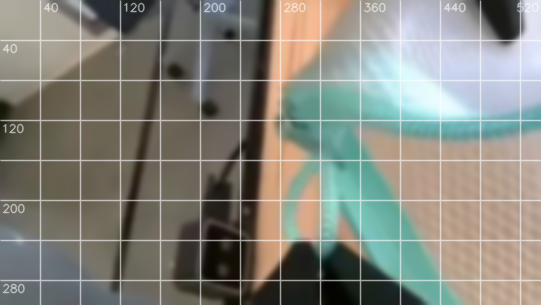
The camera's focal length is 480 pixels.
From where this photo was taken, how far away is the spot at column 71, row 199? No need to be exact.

Estimated at 2.3m.

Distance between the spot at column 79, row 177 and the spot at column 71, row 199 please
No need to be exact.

Just about 0.1m.

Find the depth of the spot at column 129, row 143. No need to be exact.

Somewhere near 2.2m.

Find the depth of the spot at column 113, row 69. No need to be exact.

Maybe 2.6m.

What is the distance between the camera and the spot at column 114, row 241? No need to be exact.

1.9m, roughly.

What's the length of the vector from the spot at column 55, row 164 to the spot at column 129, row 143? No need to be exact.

The distance is about 0.7m.

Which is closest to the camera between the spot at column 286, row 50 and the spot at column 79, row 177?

The spot at column 286, row 50 is nearer.

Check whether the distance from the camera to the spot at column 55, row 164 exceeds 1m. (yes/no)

yes

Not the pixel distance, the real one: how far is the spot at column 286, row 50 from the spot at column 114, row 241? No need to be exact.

It comes to 1.7m.

